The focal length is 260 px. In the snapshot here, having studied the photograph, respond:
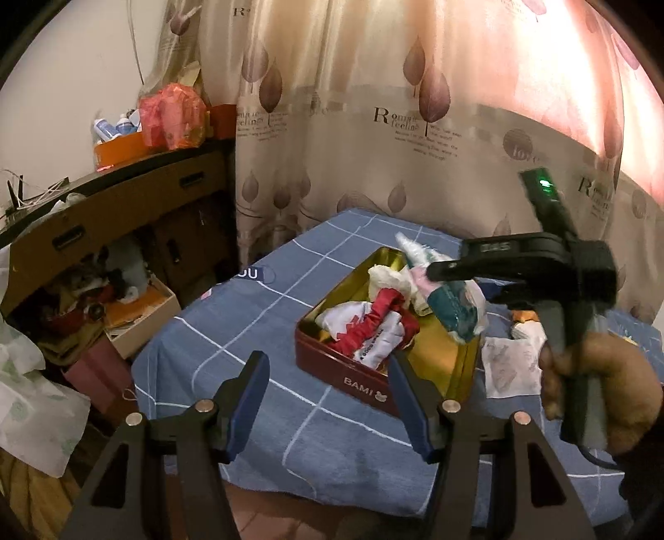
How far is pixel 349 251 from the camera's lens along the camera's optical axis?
0.482 m

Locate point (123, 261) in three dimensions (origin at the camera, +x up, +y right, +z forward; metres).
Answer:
(0.092, -0.746, 0.709)

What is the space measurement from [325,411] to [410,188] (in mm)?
554

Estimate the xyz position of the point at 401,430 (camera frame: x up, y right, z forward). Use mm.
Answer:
(-131, 68, 201)

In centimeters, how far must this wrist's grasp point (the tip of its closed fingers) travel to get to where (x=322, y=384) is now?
12.9

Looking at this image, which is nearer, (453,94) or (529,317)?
(529,317)

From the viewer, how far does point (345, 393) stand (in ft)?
0.772

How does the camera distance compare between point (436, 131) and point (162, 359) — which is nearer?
point (162, 359)

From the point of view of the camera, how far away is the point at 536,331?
269 mm

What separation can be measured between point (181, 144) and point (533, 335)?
93.8 centimetres

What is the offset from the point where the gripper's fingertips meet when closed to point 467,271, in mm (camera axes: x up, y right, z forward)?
(46, 101, 34)

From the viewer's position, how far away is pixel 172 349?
25.6 cm

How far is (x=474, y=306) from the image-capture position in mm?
207

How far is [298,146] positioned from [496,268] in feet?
2.141

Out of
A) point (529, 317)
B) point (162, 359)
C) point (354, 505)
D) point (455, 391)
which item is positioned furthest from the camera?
point (529, 317)

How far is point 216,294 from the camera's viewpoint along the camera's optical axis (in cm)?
34.0

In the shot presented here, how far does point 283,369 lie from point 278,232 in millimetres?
658

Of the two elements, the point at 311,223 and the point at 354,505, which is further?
the point at 311,223

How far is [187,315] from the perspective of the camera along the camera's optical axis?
0.995 feet

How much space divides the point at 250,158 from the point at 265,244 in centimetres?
31.0

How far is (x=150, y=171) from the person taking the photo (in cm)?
52.9

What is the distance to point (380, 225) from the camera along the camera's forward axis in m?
0.596

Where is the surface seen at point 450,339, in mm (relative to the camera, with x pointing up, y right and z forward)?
(-68, 160, 300)

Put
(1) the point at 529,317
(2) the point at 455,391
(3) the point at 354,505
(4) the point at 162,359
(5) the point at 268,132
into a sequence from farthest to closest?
(5) the point at 268,132, (1) the point at 529,317, (4) the point at 162,359, (2) the point at 455,391, (3) the point at 354,505

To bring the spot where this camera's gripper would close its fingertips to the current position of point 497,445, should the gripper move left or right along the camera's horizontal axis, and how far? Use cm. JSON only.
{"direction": "right", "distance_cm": 5.6}

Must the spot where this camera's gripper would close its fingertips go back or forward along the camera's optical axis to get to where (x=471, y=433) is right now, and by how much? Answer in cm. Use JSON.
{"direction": "back", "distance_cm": 7.2}

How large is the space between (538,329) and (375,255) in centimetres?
27.8
